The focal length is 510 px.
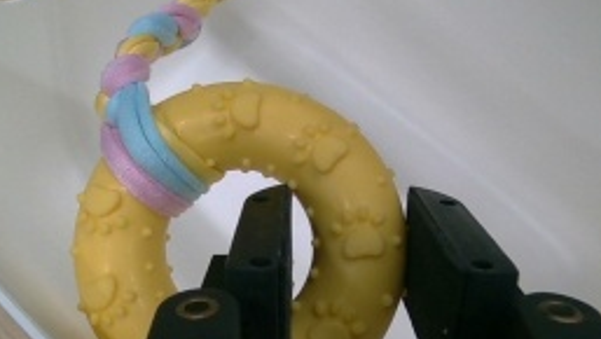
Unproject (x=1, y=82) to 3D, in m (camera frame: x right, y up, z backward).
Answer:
(-0.117, 0.034, -0.203)

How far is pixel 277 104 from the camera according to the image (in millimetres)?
97

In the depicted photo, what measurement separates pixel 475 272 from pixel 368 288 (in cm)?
2.6

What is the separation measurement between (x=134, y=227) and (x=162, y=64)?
0.647ft

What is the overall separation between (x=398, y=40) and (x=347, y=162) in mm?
165

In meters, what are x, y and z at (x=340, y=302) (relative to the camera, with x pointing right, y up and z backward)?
(0.007, -0.025, -0.092)

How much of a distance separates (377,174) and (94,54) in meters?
0.183

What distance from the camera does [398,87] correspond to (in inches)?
10.33

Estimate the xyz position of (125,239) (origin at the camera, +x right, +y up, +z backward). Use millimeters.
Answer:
(-33, -13, -94)

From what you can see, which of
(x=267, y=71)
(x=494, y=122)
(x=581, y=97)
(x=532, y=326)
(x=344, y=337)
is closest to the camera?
(x=532, y=326)

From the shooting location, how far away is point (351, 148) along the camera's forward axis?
95 millimetres

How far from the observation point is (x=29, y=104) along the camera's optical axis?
21.9 centimetres

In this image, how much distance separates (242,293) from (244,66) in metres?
0.223

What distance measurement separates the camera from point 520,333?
0.067 meters

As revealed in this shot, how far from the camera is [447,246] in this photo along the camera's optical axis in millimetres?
78

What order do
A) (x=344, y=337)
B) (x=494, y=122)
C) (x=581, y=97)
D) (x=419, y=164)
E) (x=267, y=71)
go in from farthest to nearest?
(x=267, y=71)
(x=419, y=164)
(x=494, y=122)
(x=581, y=97)
(x=344, y=337)

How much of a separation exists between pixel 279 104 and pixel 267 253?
0.032 m

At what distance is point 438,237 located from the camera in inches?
3.18

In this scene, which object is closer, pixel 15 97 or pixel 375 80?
pixel 15 97

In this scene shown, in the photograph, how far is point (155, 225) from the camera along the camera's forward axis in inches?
3.87

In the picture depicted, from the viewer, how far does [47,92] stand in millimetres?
226

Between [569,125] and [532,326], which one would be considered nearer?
[532,326]
